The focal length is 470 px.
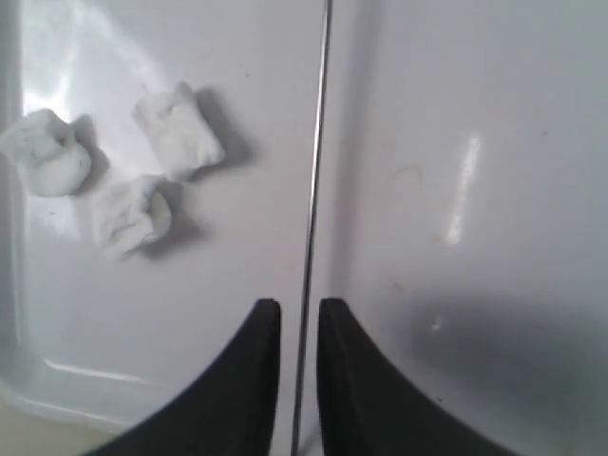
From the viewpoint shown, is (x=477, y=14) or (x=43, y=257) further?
(x=43, y=257)

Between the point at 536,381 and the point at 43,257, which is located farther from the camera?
the point at 43,257

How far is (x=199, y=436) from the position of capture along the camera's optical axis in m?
0.062

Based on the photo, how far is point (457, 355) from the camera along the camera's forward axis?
0.494ft

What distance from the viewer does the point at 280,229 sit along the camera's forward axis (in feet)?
0.517

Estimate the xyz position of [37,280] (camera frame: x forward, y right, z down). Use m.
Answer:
(0.182, -0.102, 0.028)

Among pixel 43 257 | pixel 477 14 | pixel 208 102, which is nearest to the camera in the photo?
pixel 477 14

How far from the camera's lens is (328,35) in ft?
0.478

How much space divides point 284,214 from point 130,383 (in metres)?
0.089

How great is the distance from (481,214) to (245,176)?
76mm

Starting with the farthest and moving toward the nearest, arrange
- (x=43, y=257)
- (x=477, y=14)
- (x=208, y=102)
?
1. (x=43, y=257)
2. (x=208, y=102)
3. (x=477, y=14)

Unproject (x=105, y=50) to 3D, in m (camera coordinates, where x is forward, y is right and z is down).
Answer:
(0.163, -0.068, -0.055)

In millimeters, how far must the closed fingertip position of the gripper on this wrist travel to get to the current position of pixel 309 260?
39

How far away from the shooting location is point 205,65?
156 mm

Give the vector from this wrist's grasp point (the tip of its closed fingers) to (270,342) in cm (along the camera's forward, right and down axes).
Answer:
(-2.7, -0.6, -0.5)

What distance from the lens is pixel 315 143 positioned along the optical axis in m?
0.151

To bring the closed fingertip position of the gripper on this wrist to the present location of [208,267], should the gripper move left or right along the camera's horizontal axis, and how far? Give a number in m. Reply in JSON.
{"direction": "left", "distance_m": 0.033}

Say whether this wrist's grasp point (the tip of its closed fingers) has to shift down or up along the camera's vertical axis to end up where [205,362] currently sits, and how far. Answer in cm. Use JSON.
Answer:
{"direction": "down", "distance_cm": 2.3}

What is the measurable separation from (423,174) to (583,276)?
0.055 meters

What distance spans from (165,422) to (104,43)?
13.9cm

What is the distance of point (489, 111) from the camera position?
0.139m

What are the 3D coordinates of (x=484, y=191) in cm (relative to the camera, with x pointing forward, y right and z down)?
(14.2, 5.5, -0.5)

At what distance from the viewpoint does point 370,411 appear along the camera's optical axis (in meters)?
0.070

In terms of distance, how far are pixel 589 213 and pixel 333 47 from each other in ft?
0.295

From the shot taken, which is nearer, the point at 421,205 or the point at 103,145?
the point at 421,205

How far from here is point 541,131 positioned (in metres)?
0.137

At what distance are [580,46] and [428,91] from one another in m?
0.042
